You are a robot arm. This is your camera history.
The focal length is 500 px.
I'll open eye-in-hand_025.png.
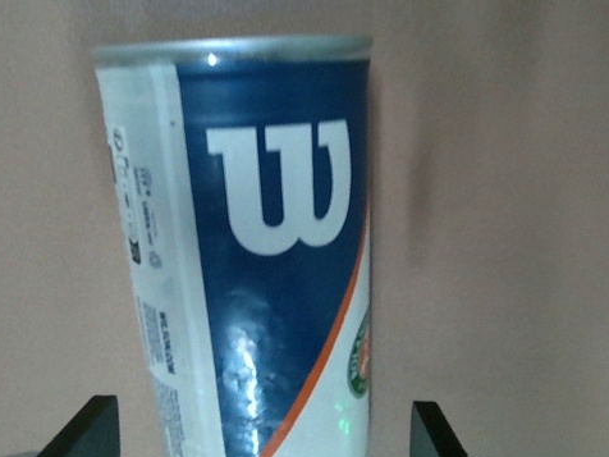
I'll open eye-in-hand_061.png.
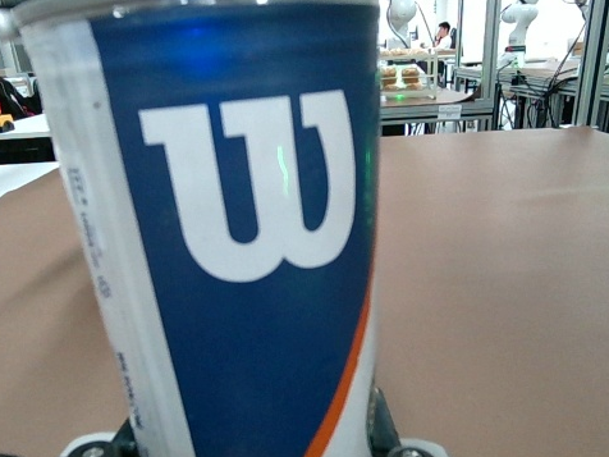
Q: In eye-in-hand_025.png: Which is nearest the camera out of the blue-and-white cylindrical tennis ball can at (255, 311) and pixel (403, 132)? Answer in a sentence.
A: Of the blue-and-white cylindrical tennis ball can at (255, 311) and pixel (403, 132), the lower depth value goes to the blue-and-white cylindrical tennis ball can at (255, 311).
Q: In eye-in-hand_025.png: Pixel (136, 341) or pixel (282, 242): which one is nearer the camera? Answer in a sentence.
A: Of pixel (136, 341) and pixel (282, 242), the shallower in depth is pixel (282, 242).
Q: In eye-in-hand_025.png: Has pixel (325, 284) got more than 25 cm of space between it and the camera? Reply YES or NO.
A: NO
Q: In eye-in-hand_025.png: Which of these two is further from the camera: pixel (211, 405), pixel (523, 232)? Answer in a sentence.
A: Between pixel (211, 405) and pixel (523, 232), the greater distance from the camera belongs to pixel (523, 232).
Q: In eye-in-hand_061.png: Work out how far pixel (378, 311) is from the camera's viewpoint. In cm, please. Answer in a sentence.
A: Pixel (378, 311) appears at a camera distance of 41.3 cm.
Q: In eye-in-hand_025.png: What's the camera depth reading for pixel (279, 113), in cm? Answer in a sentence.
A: The depth of pixel (279, 113) is 11.0 cm.
